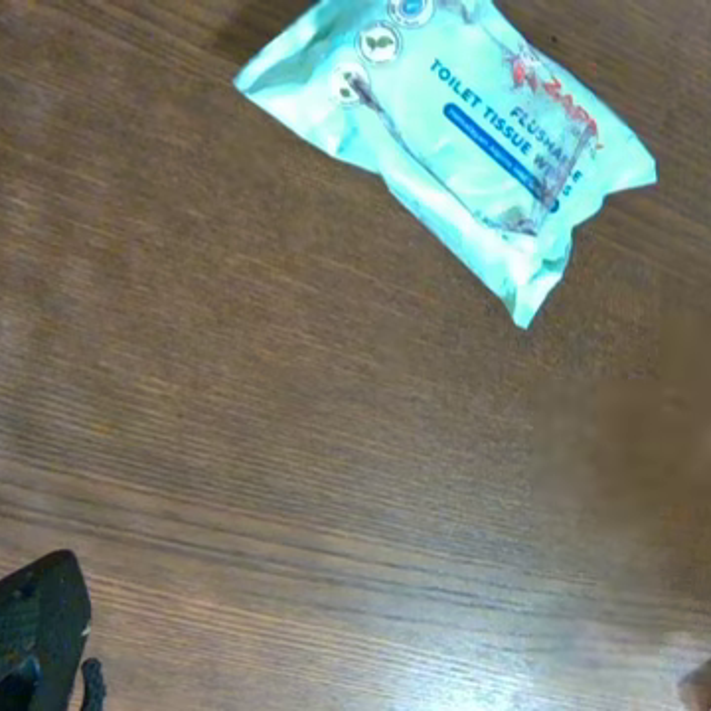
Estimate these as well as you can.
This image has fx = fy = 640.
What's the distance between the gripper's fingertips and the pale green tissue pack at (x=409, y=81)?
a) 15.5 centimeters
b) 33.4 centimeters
a)
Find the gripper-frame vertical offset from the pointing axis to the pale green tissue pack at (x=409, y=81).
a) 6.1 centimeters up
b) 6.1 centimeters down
a)
